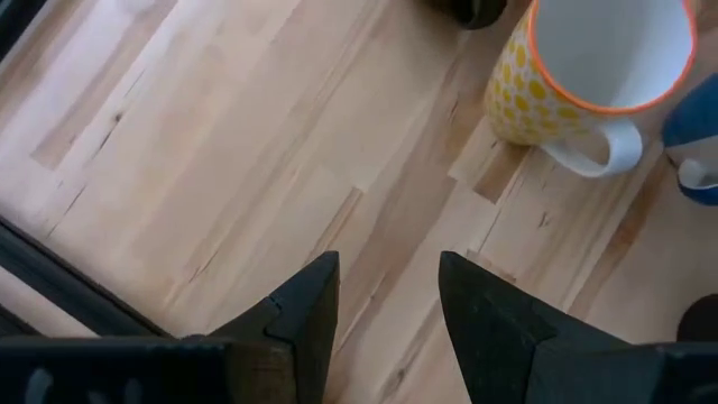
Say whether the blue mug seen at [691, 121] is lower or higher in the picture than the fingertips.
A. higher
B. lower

A.

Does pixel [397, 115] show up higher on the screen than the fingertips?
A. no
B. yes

B.

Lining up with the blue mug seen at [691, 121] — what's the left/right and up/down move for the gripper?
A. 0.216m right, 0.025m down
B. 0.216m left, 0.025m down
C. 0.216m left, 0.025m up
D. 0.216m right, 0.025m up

D.

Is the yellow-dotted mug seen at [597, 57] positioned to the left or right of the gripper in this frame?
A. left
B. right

B.

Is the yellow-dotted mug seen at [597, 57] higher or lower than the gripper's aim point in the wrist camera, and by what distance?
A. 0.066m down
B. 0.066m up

B.

